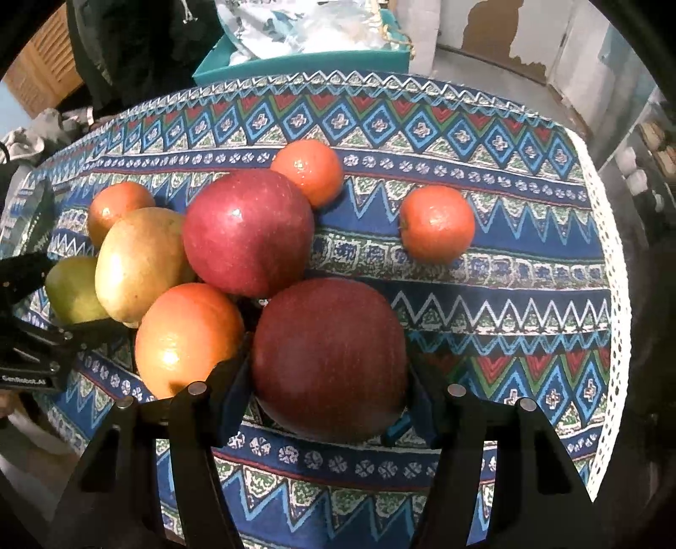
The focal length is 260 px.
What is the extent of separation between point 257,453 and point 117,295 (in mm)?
117

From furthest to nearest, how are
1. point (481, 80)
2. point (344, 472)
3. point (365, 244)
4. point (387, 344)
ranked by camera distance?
point (481, 80)
point (365, 244)
point (344, 472)
point (387, 344)

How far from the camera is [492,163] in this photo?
0.17m

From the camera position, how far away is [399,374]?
3.40 inches

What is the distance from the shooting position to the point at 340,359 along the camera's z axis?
0.08 m

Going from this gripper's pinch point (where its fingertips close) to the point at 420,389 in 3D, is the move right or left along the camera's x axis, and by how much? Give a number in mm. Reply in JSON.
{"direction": "right", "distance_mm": 30}

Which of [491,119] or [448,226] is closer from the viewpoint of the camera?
[448,226]

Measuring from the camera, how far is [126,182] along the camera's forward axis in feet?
0.48

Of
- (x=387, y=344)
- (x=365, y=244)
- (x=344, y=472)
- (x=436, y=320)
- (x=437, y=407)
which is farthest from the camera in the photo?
(x=365, y=244)

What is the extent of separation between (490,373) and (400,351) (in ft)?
0.28

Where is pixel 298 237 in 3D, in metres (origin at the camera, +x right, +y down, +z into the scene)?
(-0.013, -0.017, 0.118)

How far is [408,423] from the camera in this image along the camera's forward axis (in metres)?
0.12

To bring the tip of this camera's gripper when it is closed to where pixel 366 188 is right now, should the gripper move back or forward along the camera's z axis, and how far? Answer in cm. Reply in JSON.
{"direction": "forward", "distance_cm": 5.0}

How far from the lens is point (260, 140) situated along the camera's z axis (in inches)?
7.95

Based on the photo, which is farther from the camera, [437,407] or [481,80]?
[481,80]

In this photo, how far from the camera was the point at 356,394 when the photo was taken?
0.257 feet

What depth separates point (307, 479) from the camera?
110mm

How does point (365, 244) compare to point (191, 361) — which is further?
point (365, 244)

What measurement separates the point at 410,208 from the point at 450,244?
0.03m

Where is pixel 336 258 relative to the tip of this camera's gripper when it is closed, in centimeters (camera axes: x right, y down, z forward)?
(0.5, -4.6, 3.6)

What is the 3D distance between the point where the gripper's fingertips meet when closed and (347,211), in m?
0.09

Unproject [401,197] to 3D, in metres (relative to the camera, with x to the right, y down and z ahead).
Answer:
(0.052, -0.054, 0.174)

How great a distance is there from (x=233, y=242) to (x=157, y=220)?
67 millimetres

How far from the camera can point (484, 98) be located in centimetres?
17.4

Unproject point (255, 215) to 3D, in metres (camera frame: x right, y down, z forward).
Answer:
(-0.030, -0.024, 0.106)

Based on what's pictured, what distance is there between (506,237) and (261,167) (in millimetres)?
195

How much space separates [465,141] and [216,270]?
0.691 ft
